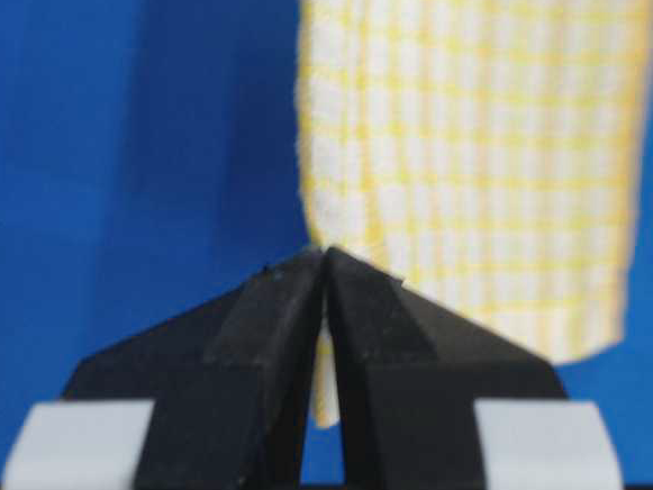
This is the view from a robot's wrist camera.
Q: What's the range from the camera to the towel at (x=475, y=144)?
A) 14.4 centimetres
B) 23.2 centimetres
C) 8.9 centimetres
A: B
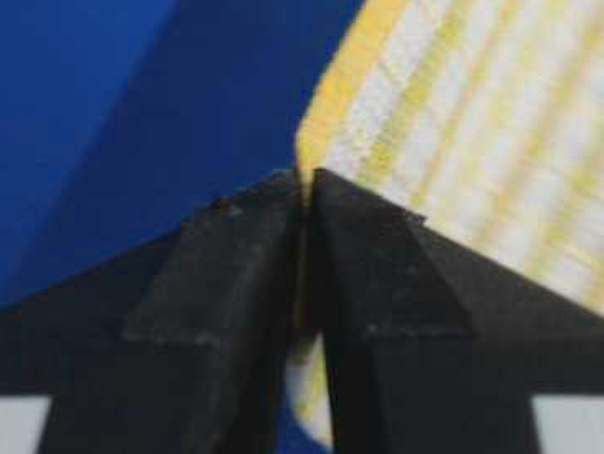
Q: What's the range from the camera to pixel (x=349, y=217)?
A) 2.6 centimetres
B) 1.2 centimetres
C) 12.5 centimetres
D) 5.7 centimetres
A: C
